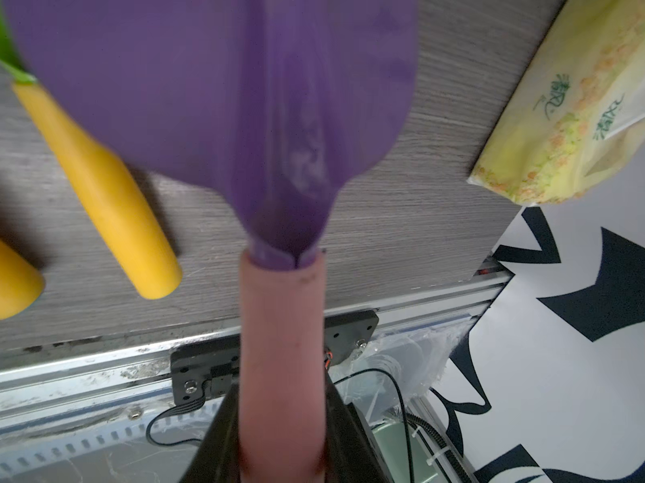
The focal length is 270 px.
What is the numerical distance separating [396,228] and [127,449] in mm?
322

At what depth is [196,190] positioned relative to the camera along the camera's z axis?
13.9cm

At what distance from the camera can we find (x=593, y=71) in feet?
0.53

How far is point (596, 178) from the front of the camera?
0.666 ft

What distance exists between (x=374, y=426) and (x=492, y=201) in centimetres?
43.9

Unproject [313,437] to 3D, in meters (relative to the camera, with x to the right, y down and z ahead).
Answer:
(-0.003, 0.045, 0.067)

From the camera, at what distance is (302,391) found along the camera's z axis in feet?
0.21

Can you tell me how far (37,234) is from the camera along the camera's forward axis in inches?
4.55

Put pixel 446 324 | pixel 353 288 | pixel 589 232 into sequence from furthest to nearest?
1. pixel 446 324
2. pixel 589 232
3. pixel 353 288

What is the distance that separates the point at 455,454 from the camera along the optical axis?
461mm

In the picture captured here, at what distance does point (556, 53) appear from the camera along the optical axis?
0.567 feet

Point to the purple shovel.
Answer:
(208, 105)

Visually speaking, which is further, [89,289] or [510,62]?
[510,62]

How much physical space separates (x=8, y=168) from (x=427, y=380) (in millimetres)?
518

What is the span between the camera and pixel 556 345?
0.35 metres

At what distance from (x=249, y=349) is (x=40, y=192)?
0.13 m

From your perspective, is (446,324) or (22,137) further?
(446,324)

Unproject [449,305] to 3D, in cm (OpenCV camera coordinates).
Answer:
(15.3, 7.4, 35.6)
